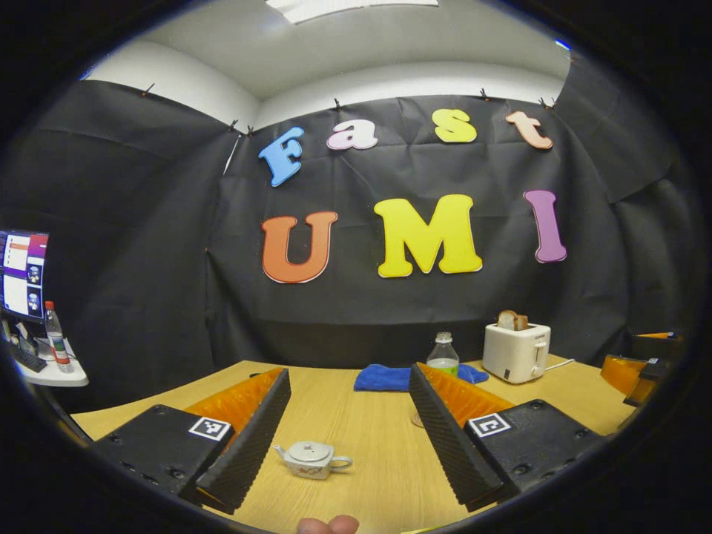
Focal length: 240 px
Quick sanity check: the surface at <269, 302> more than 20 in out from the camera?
Yes
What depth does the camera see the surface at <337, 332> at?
0.74 m
